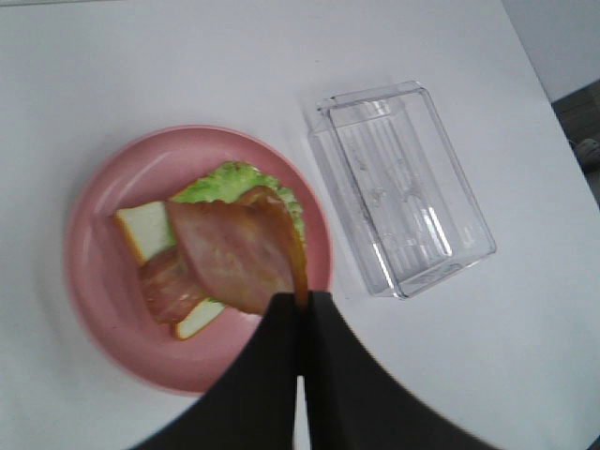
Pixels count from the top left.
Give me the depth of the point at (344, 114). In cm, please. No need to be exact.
47 cm
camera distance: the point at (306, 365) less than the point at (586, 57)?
yes
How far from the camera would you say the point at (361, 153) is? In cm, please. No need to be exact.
48 cm
